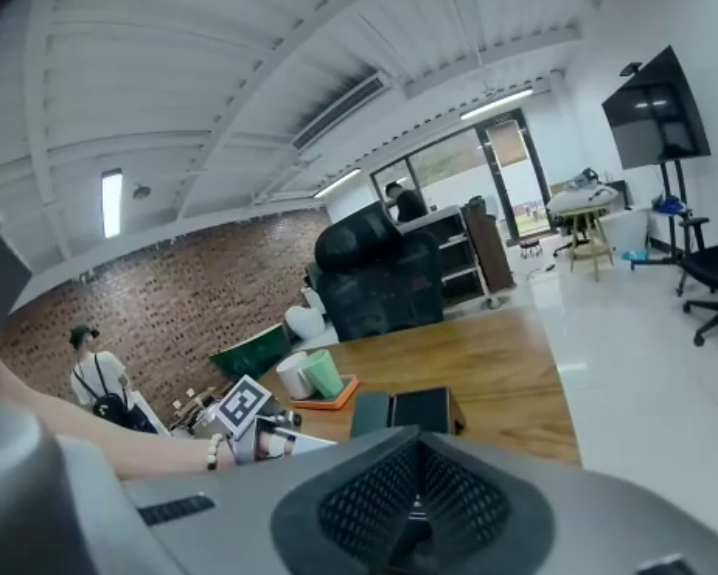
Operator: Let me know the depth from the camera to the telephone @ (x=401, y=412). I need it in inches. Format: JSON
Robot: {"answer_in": 9.5}
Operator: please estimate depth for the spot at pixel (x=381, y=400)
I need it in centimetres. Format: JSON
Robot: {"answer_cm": 27.4}
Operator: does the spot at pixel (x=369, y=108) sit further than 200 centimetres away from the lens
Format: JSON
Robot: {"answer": true}
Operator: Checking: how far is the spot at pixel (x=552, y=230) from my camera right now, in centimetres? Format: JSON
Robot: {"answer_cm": 324.5}
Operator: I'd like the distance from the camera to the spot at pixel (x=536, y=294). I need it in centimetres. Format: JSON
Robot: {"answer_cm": 179.2}
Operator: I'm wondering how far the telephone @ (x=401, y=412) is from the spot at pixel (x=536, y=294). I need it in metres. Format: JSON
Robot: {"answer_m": 2.232}
